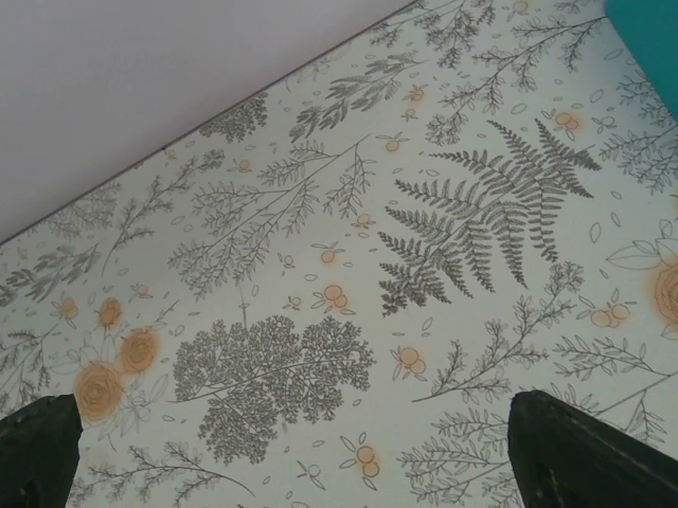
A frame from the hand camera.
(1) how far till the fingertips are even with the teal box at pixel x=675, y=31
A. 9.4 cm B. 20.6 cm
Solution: B. 20.6 cm
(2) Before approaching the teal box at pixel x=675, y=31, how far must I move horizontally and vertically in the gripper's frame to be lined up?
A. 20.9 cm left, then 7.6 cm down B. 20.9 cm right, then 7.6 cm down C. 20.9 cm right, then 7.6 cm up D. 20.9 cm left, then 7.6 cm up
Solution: C. 20.9 cm right, then 7.6 cm up
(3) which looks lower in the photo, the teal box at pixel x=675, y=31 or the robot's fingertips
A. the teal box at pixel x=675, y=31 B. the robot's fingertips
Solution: B. the robot's fingertips
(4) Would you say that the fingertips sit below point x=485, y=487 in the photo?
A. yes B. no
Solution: B. no
